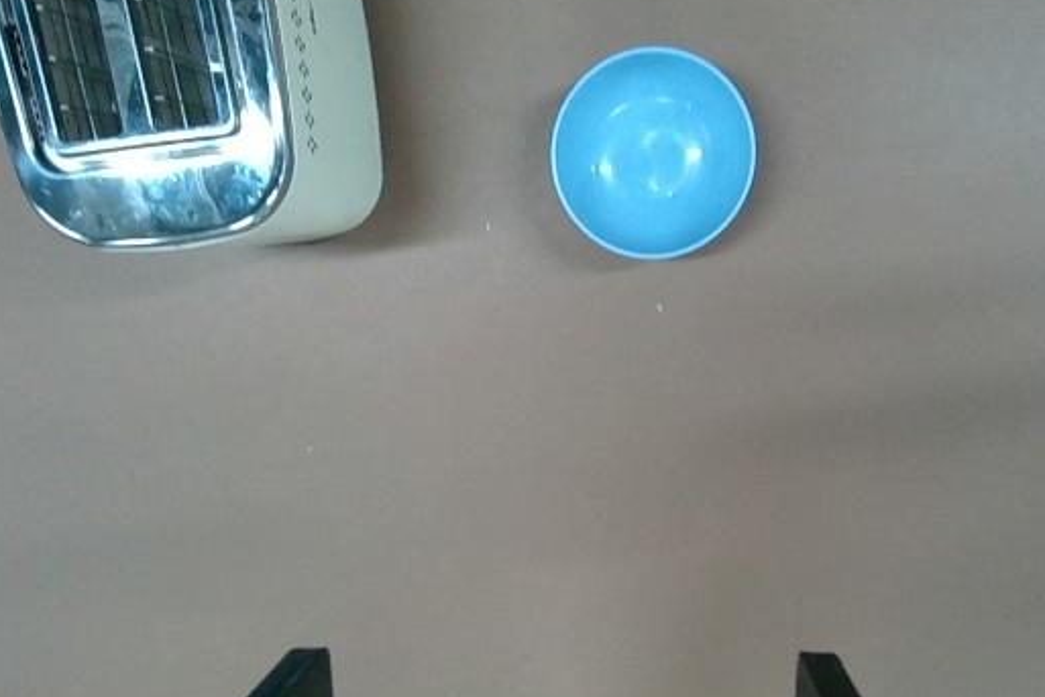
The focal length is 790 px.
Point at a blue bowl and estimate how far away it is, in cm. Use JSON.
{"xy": [654, 137], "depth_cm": 55.4}
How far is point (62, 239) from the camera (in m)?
0.597
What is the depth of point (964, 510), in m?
0.623
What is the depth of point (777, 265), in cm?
58.7
